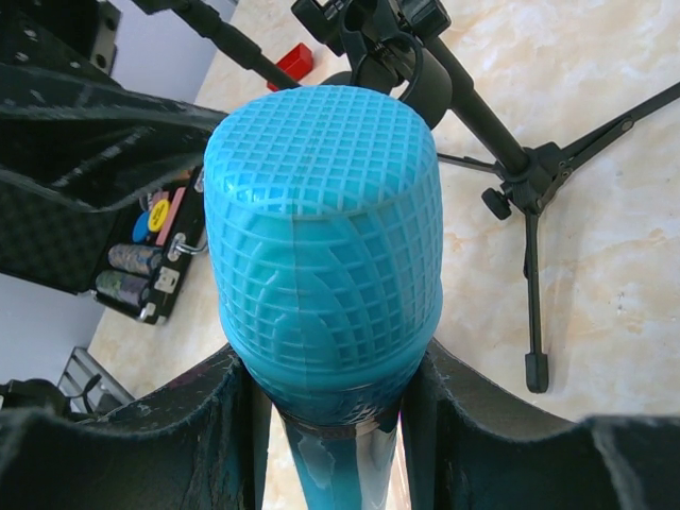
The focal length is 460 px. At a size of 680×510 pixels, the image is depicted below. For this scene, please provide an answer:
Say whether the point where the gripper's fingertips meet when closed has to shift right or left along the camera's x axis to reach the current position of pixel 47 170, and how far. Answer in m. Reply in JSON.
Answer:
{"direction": "left", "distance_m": 0.102}

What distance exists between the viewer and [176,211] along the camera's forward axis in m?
0.599

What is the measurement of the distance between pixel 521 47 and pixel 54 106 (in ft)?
1.102

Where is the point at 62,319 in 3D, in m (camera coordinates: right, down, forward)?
(-0.464, 0.108, 0.772)

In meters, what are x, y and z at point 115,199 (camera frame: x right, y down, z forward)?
(-0.085, -0.021, 0.175)

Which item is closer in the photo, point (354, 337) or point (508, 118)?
point (354, 337)

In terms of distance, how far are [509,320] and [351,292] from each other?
243mm

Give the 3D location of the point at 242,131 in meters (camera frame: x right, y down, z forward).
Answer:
(-0.015, -0.019, 0.070)

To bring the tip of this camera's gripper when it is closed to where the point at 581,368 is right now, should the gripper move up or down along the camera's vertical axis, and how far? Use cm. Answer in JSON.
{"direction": "down", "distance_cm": 4.0}

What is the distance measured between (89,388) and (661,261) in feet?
2.315

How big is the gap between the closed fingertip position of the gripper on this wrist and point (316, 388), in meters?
0.071

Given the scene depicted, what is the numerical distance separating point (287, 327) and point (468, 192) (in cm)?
29.6

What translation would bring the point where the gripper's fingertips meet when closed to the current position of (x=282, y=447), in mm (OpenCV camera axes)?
(-48, 138, 231)

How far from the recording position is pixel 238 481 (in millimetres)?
82

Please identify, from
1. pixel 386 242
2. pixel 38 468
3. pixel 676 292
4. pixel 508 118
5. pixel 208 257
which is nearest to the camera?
pixel 38 468

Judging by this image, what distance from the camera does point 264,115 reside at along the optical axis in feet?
0.239

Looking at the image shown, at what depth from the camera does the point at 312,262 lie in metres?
0.062

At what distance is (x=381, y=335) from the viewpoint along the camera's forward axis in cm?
7.4

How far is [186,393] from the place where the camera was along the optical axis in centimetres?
8.3

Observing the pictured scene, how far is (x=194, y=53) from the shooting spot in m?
0.870

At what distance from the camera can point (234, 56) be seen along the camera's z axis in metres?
0.412

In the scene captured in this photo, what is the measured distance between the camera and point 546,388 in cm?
25.1

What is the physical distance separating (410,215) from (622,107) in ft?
0.940

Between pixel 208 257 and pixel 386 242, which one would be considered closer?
pixel 386 242

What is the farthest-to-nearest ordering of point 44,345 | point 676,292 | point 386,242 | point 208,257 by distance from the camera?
point 44,345, point 208,257, point 676,292, point 386,242

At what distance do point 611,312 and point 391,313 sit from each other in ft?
0.730

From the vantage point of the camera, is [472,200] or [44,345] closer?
[472,200]
